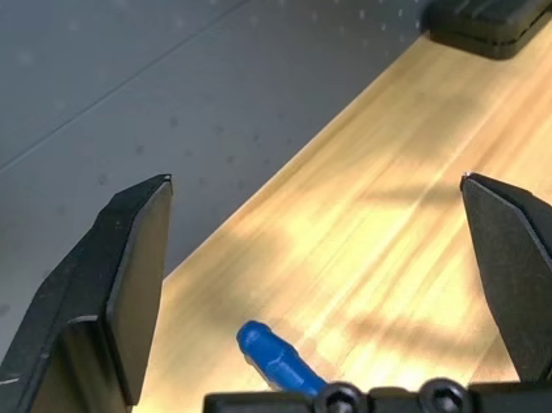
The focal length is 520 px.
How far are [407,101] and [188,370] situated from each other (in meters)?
0.269

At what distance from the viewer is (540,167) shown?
0.352m

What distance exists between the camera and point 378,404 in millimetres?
62

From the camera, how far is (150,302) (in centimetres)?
11.0

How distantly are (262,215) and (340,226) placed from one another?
0.180 feet

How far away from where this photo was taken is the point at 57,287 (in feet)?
0.289

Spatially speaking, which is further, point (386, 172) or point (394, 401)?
point (386, 172)

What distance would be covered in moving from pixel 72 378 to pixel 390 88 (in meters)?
0.394

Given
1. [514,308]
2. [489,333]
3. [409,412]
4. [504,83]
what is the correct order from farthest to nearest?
[504,83]
[489,333]
[514,308]
[409,412]

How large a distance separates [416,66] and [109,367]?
41.6 cm

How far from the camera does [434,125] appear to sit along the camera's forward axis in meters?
0.400

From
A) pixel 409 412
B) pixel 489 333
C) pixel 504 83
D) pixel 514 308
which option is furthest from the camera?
pixel 504 83

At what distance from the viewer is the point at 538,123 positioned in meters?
0.378

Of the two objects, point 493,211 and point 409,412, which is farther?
point 493,211

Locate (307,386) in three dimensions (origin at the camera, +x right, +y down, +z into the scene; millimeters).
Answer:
(16, 90, 264)

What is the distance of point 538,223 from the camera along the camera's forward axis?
9.6 centimetres

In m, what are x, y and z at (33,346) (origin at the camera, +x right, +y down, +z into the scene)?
(-0.035, 0.020, 0.078)

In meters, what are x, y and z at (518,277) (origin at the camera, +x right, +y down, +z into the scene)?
(0.047, 0.014, 0.099)

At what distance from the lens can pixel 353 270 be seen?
327 millimetres

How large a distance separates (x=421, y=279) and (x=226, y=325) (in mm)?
120

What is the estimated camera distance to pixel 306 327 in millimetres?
304

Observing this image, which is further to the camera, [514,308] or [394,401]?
[514,308]

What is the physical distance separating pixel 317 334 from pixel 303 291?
0.099 feet
